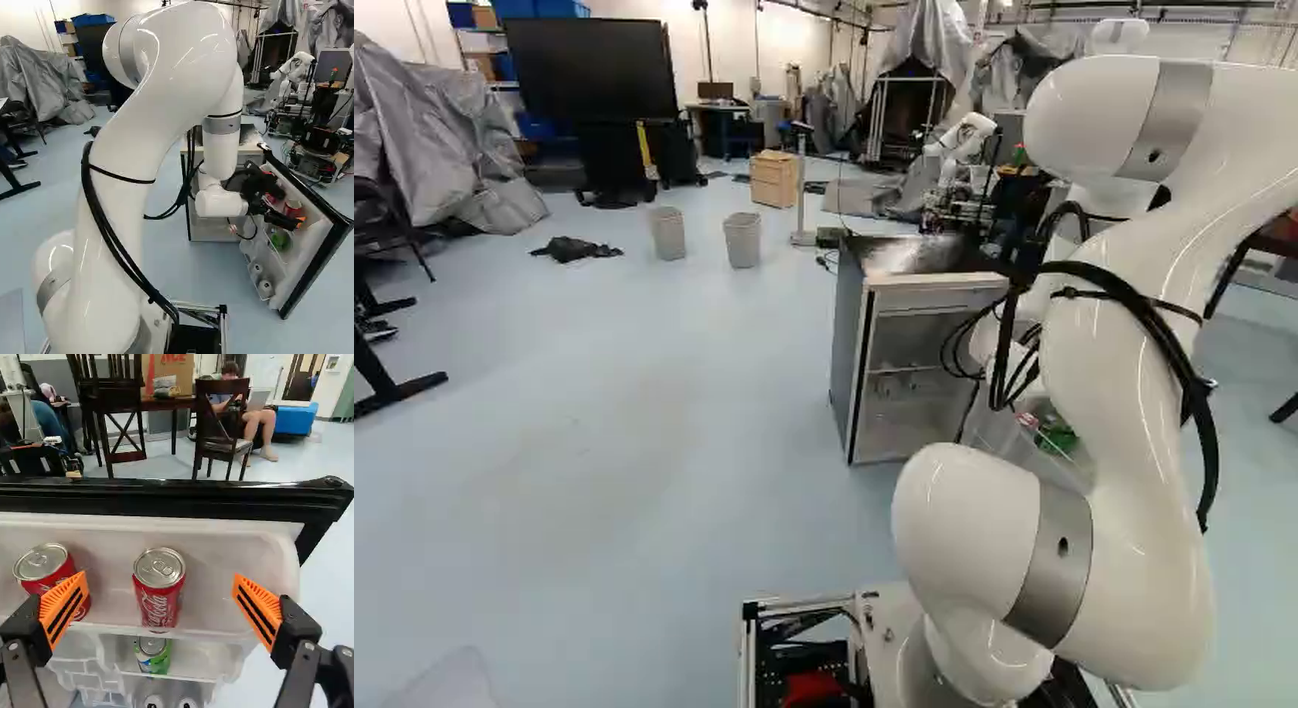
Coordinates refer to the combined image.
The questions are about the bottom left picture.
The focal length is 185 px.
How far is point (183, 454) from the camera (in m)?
2.86
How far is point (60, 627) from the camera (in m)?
0.13
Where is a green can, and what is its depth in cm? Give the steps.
Location: (153, 659)
Opposite edges: (135, 654), (170, 657)
Apparent span = √((170 - 135)² + (657 - 654)²) = 35 px
True span ≈ 5.7 cm
Depth = focal length · true span / apparent span = 185 · 5.7 / 35 = 30.1 cm
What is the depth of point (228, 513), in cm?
17.2
